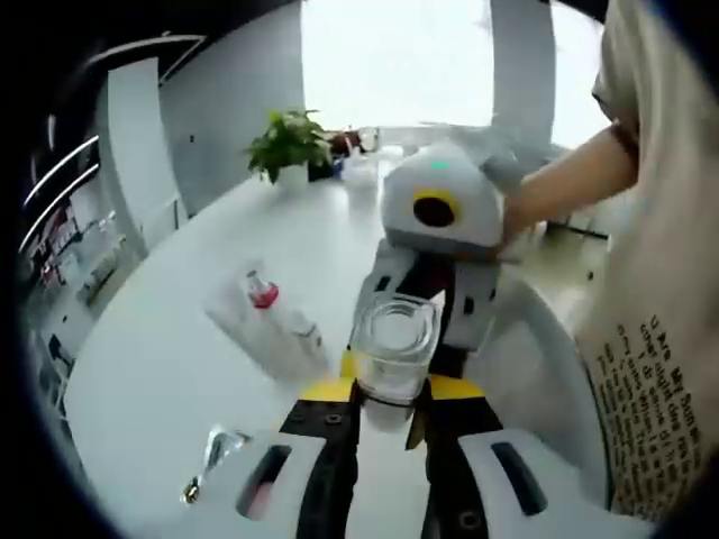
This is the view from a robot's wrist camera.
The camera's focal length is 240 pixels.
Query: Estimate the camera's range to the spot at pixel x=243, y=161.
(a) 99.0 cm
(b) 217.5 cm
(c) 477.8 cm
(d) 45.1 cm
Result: (b) 217.5 cm
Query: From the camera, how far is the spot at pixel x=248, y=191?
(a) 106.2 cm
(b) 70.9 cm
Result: (a) 106.2 cm
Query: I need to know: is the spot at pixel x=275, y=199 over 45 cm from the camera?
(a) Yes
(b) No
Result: (a) Yes
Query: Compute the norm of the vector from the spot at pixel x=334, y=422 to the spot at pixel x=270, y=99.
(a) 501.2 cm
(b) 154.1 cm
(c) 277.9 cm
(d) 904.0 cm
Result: (c) 277.9 cm
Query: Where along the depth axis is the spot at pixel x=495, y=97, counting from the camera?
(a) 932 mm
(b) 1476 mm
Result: (b) 1476 mm
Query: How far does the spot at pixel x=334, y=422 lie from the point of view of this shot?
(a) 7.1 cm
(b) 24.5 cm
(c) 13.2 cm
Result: (a) 7.1 cm
